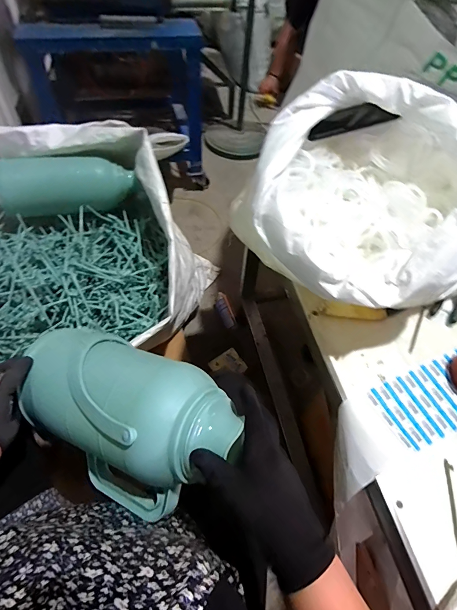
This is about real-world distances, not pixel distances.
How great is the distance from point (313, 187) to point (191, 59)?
117.6 cm

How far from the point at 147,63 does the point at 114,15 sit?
0.327 meters

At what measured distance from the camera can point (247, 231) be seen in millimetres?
701

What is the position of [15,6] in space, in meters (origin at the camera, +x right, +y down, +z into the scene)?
(-0.758, -1.063, 1.237)

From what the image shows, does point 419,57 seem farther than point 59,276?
No

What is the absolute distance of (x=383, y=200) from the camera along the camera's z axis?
58.4 centimetres

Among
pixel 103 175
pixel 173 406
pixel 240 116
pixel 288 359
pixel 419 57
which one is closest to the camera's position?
pixel 173 406

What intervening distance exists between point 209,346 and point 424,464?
0.758 metres

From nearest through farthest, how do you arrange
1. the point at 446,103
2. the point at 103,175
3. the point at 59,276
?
the point at 446,103
the point at 59,276
the point at 103,175

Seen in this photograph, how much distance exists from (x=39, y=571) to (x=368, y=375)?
1.641 feet

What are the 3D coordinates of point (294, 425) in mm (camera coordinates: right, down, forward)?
(182, 335, 964)

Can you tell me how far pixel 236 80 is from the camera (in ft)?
6.256

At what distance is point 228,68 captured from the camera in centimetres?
197.8

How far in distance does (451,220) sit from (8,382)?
0.656 meters

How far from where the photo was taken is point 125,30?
3.966ft

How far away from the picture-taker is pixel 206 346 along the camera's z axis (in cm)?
116.9

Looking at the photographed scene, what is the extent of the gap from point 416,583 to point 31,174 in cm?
115.2

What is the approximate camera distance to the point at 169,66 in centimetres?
146.4

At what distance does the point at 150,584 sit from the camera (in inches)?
9.80

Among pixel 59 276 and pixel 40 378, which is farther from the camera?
pixel 59 276

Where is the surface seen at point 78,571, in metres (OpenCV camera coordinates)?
(-0.108, 0.193, 0.251)

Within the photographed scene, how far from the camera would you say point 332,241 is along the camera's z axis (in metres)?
0.573

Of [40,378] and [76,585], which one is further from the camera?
[40,378]
